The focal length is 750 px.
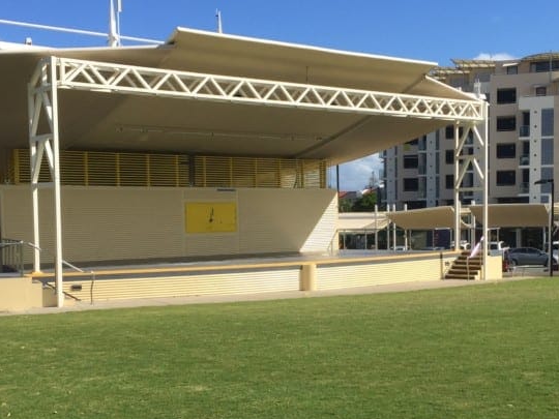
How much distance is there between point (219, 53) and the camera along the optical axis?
20710mm

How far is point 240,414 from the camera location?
22.0 feet

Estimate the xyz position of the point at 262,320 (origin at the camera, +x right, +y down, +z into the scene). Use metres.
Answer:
(-0.32, 2.13, 14.35)

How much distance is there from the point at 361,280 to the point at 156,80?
900 cm

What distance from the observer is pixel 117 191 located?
28144 millimetres

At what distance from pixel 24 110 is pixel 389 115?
11.0m

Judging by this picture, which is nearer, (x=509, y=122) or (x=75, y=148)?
(x=75, y=148)

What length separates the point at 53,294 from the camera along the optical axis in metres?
18.8

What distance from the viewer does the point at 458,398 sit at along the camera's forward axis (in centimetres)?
698

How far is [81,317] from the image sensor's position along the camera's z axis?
15.8 m

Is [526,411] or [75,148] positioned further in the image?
[75,148]

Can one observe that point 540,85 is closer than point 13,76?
No

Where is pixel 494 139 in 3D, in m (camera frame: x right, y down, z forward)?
(21.38, -6.95, 74.93)

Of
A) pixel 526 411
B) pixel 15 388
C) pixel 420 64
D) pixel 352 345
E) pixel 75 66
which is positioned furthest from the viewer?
pixel 420 64

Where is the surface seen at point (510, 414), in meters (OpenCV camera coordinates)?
(2.01, 1.77, 6.32)

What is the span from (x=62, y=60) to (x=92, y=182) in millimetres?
10396

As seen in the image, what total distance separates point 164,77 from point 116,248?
9.72 m

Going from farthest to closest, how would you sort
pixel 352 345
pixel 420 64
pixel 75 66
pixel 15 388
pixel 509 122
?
pixel 509 122, pixel 420 64, pixel 75 66, pixel 352 345, pixel 15 388

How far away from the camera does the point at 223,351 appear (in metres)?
10.4

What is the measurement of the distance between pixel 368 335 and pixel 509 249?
3654 cm

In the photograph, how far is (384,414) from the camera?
652 cm

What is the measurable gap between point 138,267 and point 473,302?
33.2 feet

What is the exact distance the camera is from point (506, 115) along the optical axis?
74782mm
